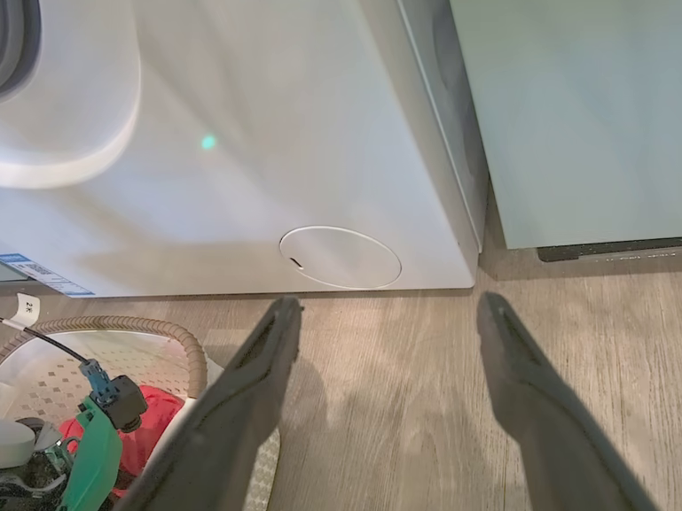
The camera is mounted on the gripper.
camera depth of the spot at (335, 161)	270 mm
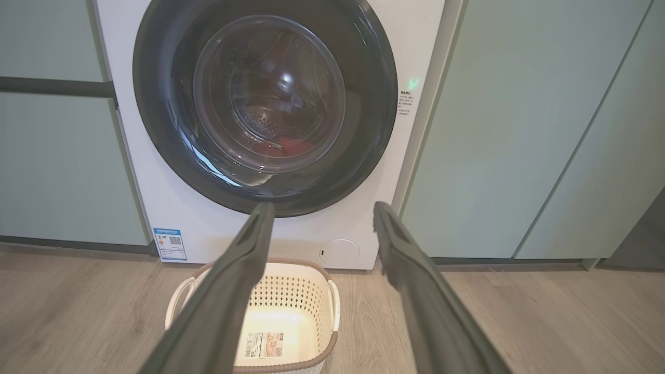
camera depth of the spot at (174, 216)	625 mm
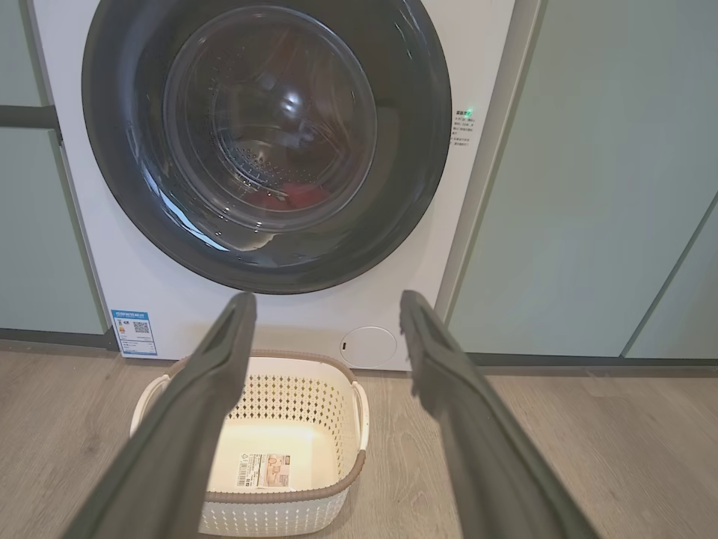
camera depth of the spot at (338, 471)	575 mm
